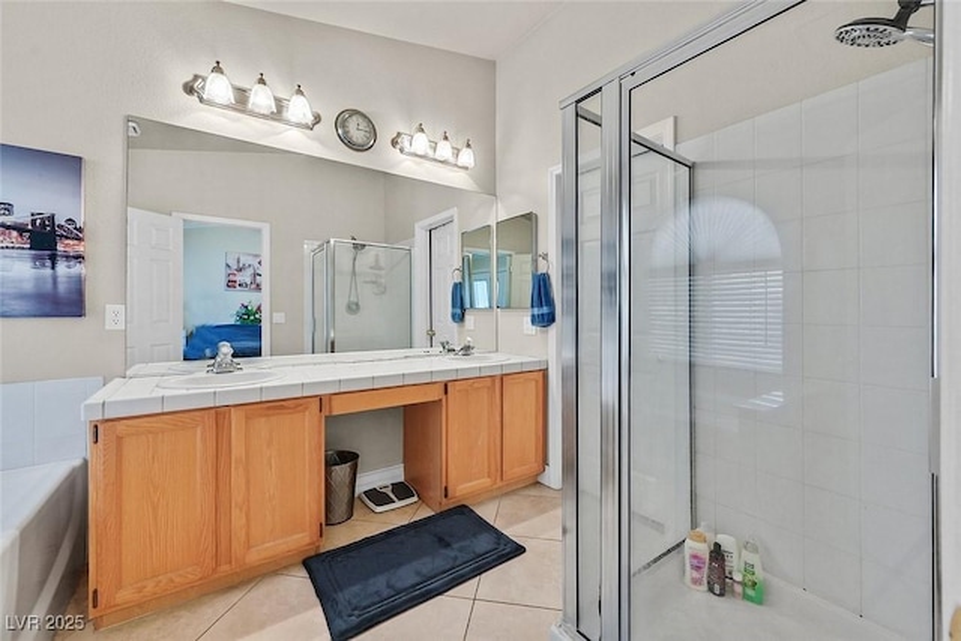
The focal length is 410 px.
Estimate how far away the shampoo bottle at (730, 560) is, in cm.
165.1
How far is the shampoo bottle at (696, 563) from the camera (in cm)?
163.9
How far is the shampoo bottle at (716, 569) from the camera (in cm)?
160.8
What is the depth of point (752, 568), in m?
1.575
